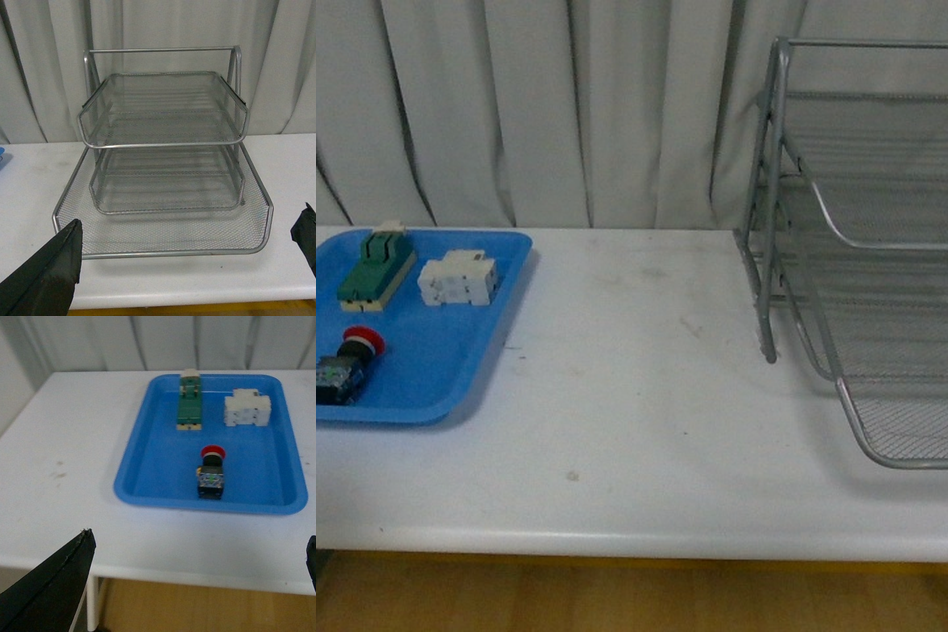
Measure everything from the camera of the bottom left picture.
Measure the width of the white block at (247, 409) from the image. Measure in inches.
3.1 inches
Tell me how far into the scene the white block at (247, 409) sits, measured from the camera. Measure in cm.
46.5 centimetres
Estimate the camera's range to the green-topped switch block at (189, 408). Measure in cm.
49.0 centimetres
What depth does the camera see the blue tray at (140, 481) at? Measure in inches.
16.5 inches
